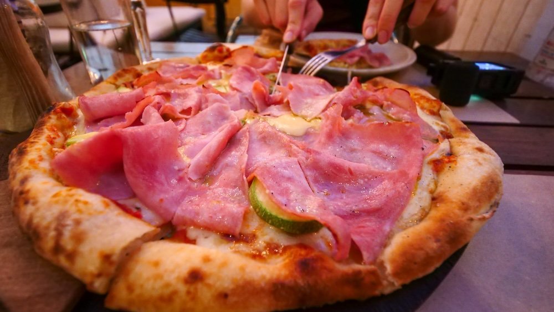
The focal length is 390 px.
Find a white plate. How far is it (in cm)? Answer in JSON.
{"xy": [388, 49], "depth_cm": 71.1}
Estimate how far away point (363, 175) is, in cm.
34.7
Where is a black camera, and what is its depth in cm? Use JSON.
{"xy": [467, 76], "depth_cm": 56.4}
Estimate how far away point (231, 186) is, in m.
0.339
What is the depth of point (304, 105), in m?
0.465
